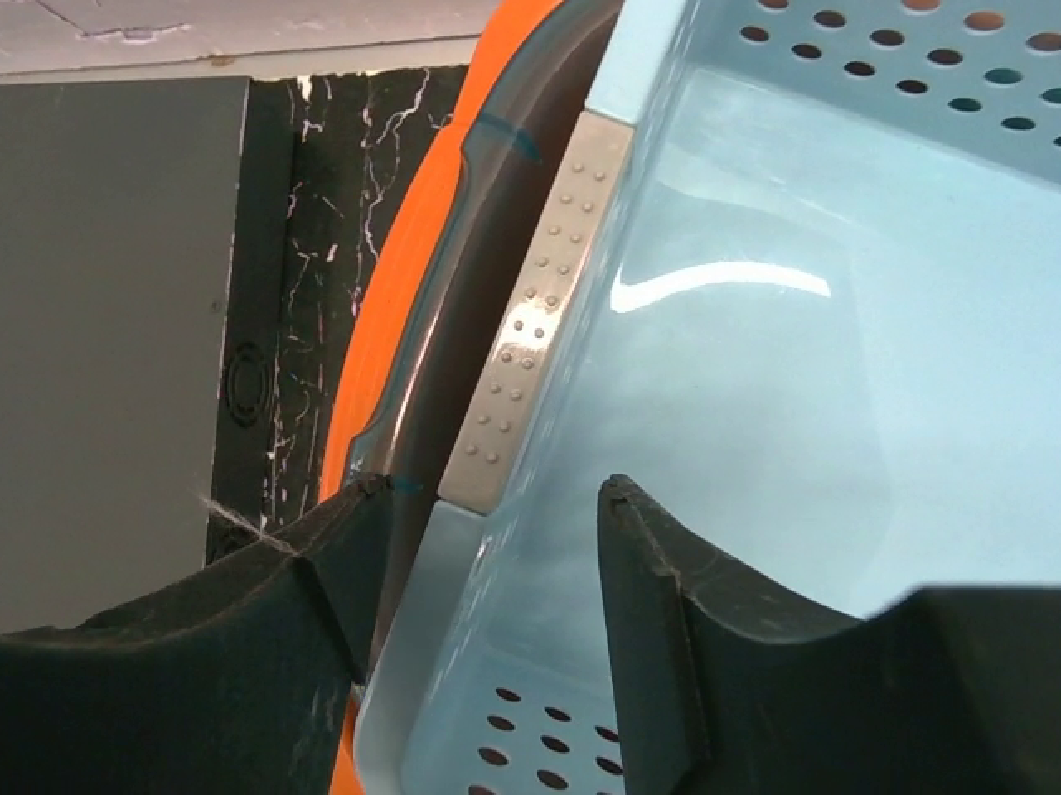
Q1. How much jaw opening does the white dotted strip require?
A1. Roughly 1.1 centimeters

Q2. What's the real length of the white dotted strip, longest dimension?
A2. Roughly 8.3 centimeters

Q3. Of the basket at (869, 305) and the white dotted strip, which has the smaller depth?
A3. The white dotted strip

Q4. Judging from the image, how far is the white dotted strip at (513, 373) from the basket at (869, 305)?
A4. Roughly 14.8 centimeters

